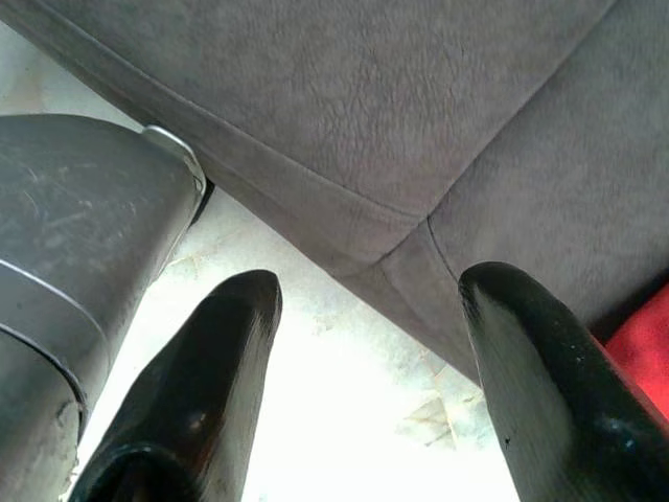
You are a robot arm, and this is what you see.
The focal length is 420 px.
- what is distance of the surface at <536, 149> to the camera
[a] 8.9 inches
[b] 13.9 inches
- [a] 8.9 inches
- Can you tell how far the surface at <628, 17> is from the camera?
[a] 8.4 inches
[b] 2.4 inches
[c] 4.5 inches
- [a] 8.4 inches
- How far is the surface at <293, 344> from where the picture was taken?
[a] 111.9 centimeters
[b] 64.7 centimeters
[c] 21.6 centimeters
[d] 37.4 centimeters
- [b] 64.7 centimeters
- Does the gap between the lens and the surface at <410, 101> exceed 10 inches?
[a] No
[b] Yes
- [a] No
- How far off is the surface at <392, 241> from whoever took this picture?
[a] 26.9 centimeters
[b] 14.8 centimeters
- [a] 26.9 centimeters
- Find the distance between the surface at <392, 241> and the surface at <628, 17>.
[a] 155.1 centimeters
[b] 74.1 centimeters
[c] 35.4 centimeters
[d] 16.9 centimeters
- [d] 16.9 centimeters
